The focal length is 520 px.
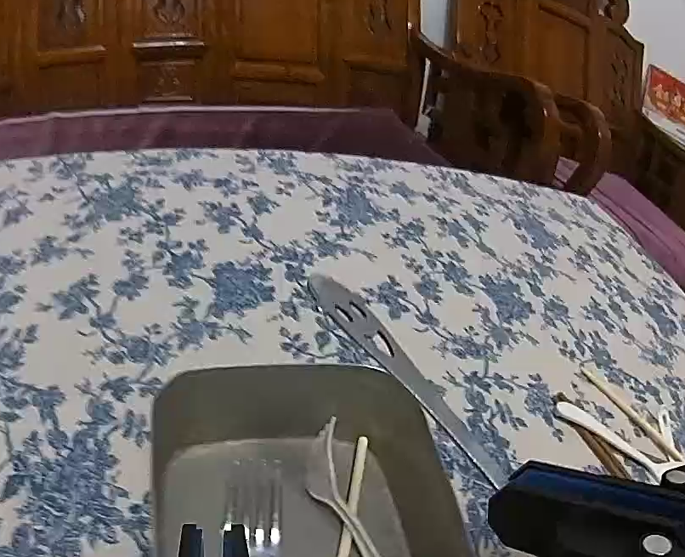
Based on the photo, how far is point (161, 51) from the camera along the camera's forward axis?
3.508 feet

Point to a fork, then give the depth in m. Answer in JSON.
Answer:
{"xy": [256, 505], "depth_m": 0.226}

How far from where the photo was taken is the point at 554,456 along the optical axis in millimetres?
305

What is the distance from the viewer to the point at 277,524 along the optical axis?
221 millimetres

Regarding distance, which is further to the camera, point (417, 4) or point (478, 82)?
point (417, 4)

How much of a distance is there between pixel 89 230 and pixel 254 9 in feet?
3.007

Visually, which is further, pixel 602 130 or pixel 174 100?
pixel 174 100

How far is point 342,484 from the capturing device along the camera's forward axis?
249 millimetres

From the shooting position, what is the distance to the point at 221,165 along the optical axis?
55.5 centimetres

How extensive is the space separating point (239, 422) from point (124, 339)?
4.24 inches

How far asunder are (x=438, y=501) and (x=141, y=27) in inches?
46.00

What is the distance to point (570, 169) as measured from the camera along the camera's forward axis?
3.193 feet

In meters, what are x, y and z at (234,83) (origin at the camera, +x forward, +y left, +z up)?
(1.143, 0.220, 0.460)

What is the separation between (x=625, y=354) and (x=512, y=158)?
1.700ft

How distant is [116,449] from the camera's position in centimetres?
23.6

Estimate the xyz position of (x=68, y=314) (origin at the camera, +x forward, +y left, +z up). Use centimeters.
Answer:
(31.1, 17.9, -1.8)

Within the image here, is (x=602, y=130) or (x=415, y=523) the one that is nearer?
(x=415, y=523)

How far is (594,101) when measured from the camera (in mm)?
1415
